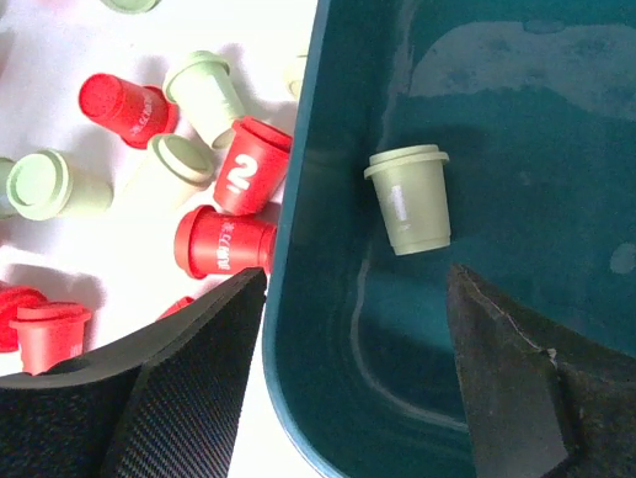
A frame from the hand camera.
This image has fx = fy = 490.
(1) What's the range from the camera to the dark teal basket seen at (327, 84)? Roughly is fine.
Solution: 7 in.
